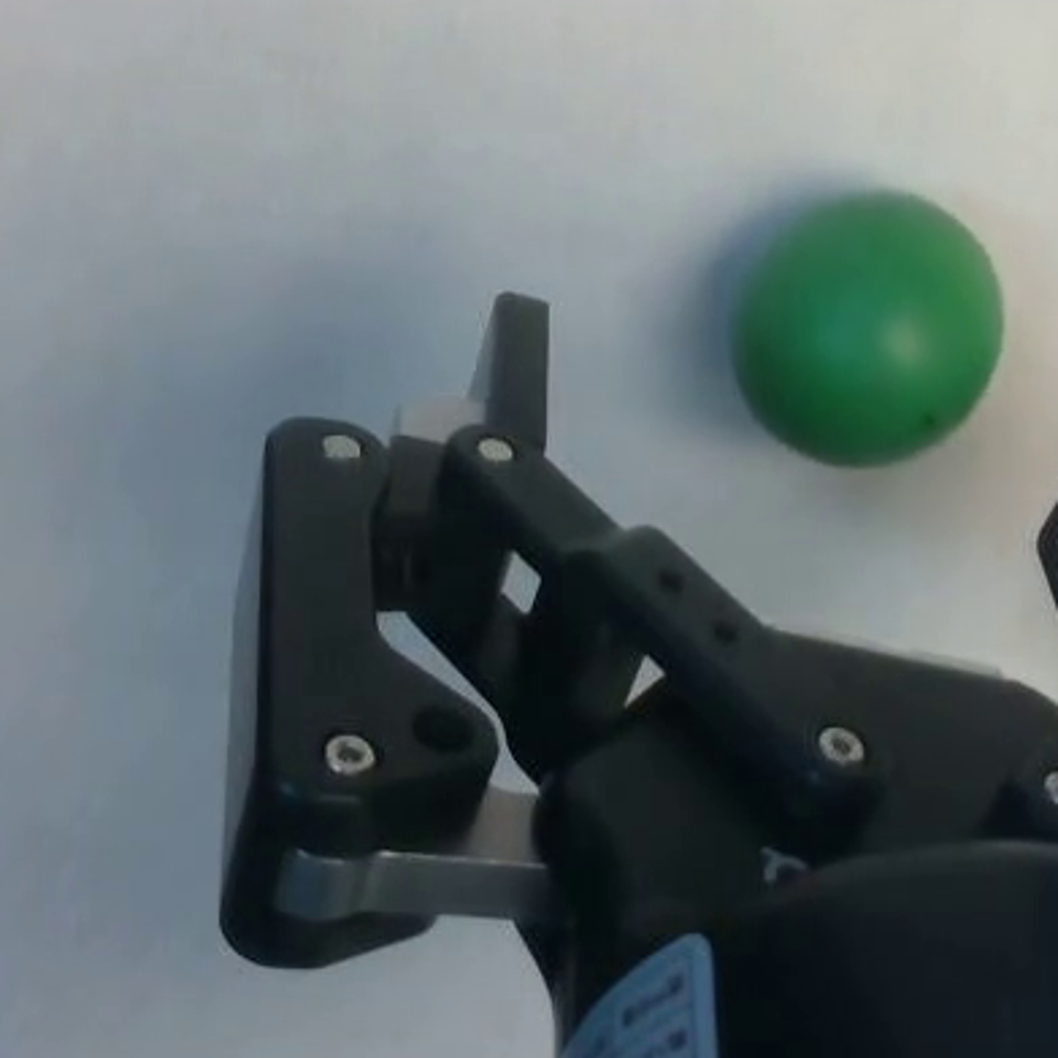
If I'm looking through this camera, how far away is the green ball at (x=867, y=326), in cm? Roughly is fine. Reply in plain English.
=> The green ball at (x=867, y=326) lies at roughly 25 cm from the camera.
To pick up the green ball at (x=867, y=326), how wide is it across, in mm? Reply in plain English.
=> Side to side, the width of the green ball at (x=867, y=326) is about 43 mm.
